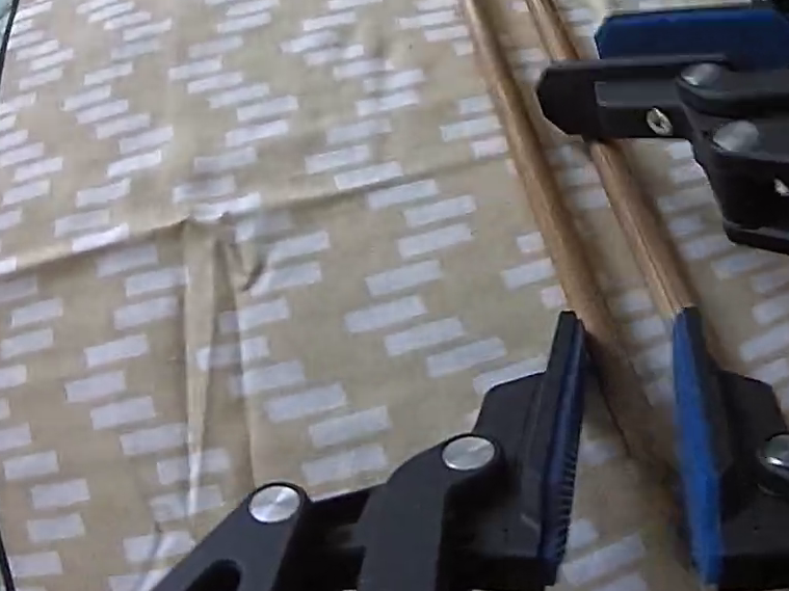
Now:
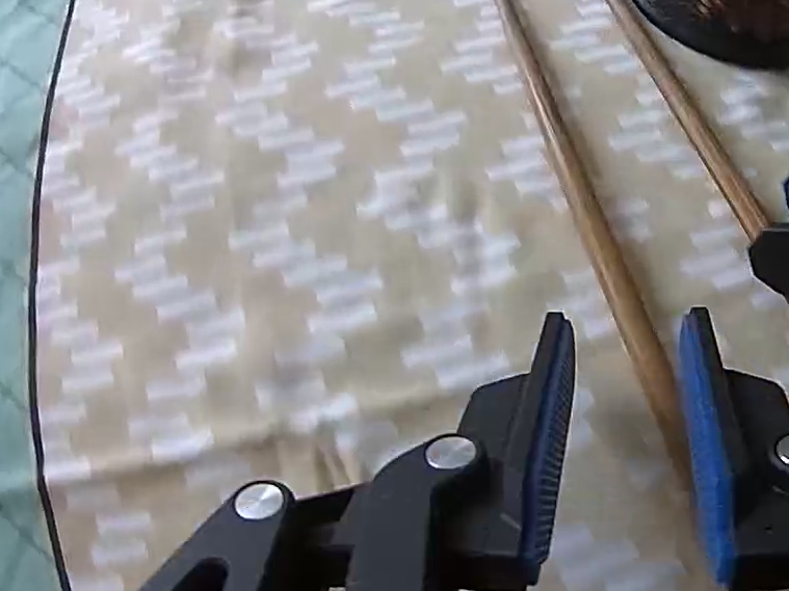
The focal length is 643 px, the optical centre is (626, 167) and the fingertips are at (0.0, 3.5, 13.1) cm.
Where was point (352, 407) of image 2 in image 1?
[256, 203]
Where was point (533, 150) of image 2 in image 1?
[445, 7]
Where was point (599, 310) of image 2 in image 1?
[488, 132]
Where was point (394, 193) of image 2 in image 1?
[318, 36]
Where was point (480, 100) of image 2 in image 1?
out of view
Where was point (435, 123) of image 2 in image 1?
out of view
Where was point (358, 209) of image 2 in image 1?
[284, 48]
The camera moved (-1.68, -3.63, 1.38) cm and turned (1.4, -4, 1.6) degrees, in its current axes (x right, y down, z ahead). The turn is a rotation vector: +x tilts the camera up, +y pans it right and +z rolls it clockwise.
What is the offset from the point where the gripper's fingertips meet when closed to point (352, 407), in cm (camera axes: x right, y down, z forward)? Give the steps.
Match in image 1: (256, 203)
Lens distortion: too large to triangulate
Estimated depth ≈ 11.8 cm
Right of the camera ≈ -5.7 cm
Down from the camera ≈ 5.0 cm
Offset = (right, down, depth) − fingertips = (-5.7, 5.0, 11.8) − (0.0, 3.5, 13.1) = (-5.7, 1.5, -1.3) cm
Between the fingers? no
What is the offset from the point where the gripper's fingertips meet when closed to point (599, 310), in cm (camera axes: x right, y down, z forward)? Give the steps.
Match in image 1: (488, 132)
Lens distortion: small
With the camera's turn undone = (488, 132) rotated by (-1.4, 4, -1.6) degrees = (534, 151)
Shift in y = 151 − 310 = -159 px
Pixels from centre = 151 − 167 = -16 px
Depth = (focal length × move down − pixels from centre × move ahead) ÷ shift = (643 × (-3.63) − (-16) × 1.38) ÷ (-159) = (-2334.09 − (-22.08)) ÷ (-159) = -2312.01 ÷ (-159) = 14.5 cm
Right of the camera = (x − centre x) × depth ÷ focal length = (599 − 626) × 14.5 ÷ 643 = -0.6 cm
Down from the camera = (y − centre y) × depth ÷ focal length = (310 − 167) × 14.5 ÷ 643 = 3.2 cm
Offset = (right, down, depth) − fingertips = (-0.6, 3.2, 14.5) − (0.0, 3.5, 13.1) = (-0.6, -0.3, 1.4) cm
Between the fingers? maybe
